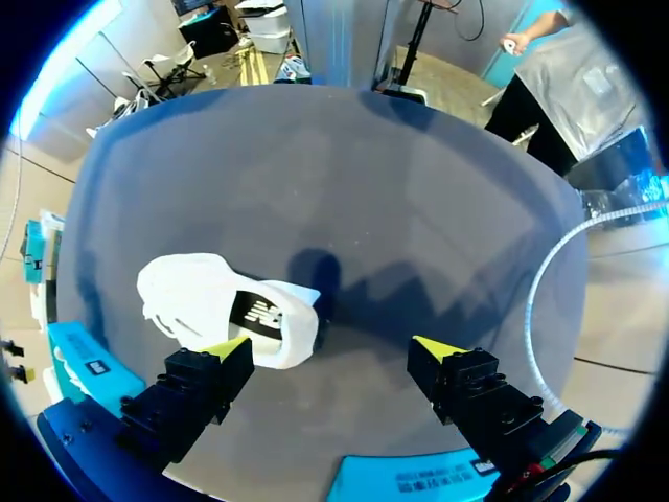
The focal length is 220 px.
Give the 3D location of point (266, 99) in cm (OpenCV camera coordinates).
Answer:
(-12.6, -29.6, 32.9)

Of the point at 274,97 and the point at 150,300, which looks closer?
the point at 150,300

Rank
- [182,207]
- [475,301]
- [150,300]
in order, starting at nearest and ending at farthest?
[150,300] < [475,301] < [182,207]

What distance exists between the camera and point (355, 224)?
0.299 m

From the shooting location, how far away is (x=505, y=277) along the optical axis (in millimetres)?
286

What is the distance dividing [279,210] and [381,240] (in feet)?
0.482

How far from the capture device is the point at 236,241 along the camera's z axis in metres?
0.298

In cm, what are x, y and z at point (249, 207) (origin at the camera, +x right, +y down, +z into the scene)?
(-12.2, -7.1, 30.4)

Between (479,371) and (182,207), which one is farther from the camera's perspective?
(182,207)

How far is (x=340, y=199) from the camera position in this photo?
303mm

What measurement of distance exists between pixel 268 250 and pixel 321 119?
23.3cm

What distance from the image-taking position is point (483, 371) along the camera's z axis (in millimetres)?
62

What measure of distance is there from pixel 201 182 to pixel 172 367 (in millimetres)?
339

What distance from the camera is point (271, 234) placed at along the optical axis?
0.298 meters

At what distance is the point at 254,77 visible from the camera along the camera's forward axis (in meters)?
1.244

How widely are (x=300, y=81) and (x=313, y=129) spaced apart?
0.818 meters

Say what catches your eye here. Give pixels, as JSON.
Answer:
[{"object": "shoe", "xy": [225, 307]}]

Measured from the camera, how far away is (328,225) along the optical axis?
299 mm
